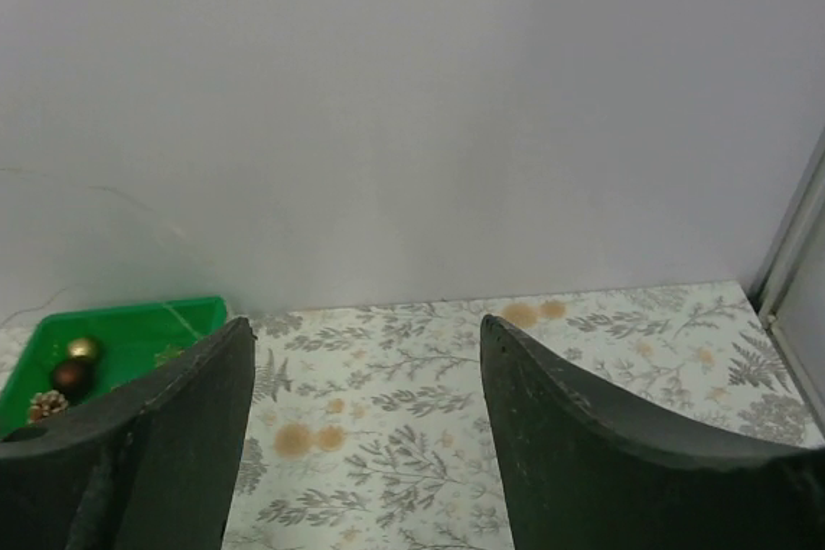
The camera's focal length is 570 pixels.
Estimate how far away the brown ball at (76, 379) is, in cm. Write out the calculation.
Physical size ≈ 4.6 cm
Edge pixels: (59, 363), (87, 390)
Size in the image = sqrt((87 - 59)^2 + (390 - 363)^2) = 39 px
Distance from the camera = focal length * physical size / size in the image = 570 * 4.6 / 39 = 67.2 cm
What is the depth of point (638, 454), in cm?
6.2
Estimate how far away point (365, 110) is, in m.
0.515
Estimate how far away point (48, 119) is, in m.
0.537
